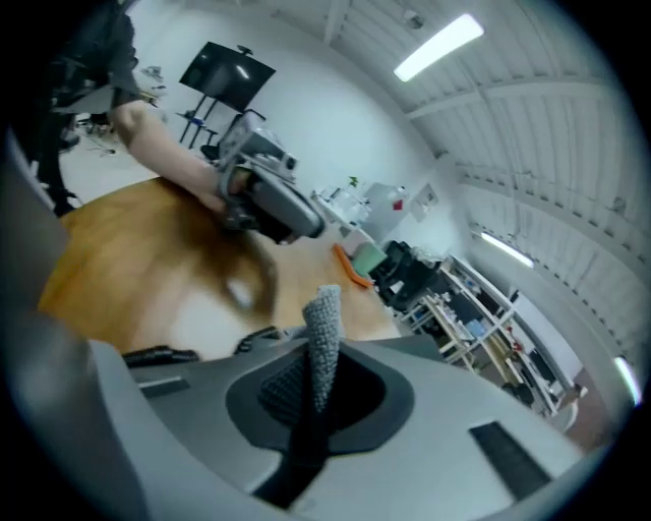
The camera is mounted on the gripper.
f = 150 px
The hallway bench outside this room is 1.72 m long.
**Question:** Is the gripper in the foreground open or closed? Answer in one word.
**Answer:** Closed

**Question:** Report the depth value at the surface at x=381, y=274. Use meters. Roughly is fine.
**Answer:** 2.1 meters.

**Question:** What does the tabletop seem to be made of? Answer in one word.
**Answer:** Wood

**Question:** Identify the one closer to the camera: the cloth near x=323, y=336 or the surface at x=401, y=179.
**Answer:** The cloth near x=323, y=336.

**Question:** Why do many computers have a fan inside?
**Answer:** The fan moves air to keep the parts from overheating.

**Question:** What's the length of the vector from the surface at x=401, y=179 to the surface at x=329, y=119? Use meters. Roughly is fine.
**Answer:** 1.4 meters.

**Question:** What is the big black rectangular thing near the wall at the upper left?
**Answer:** A screen on a stand

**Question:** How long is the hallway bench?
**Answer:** 1.72 m

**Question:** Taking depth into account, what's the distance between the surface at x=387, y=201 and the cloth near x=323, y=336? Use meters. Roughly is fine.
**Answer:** 2.3 meters.

